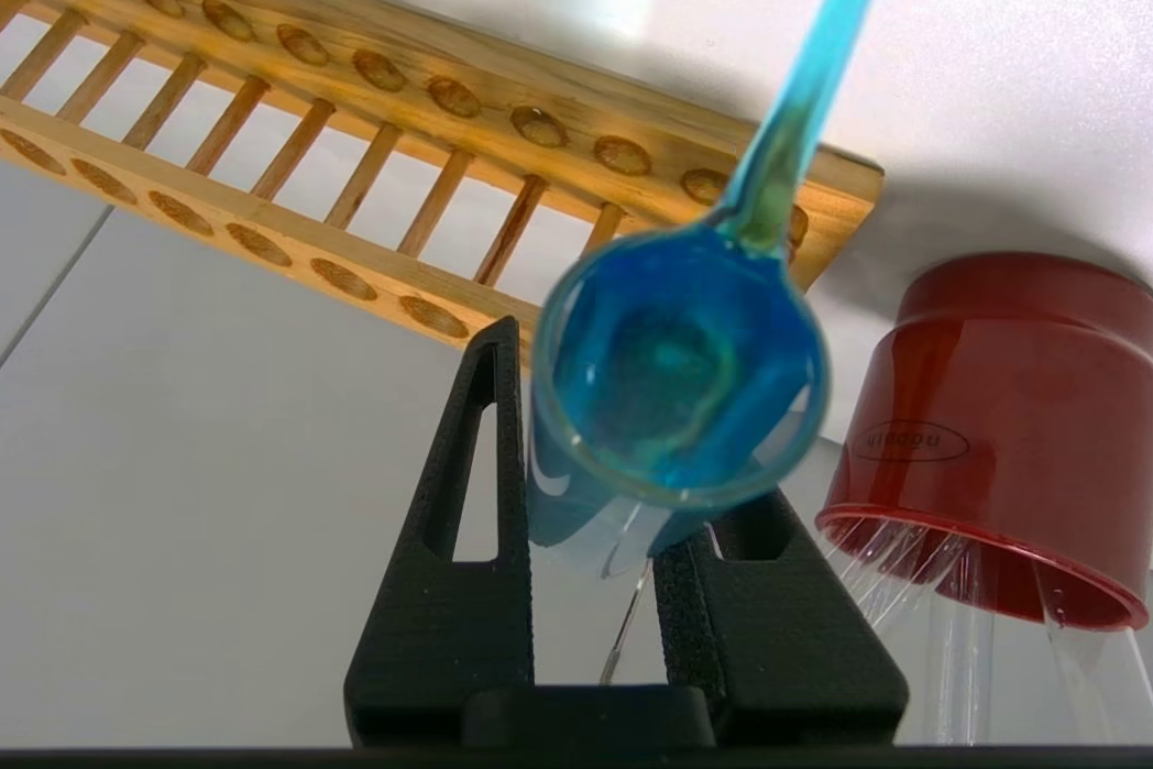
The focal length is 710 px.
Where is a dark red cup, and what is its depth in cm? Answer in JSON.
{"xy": [1002, 439], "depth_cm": 18.4}
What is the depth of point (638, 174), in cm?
23.0
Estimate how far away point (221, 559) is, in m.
0.389
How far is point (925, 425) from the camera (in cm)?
19.8
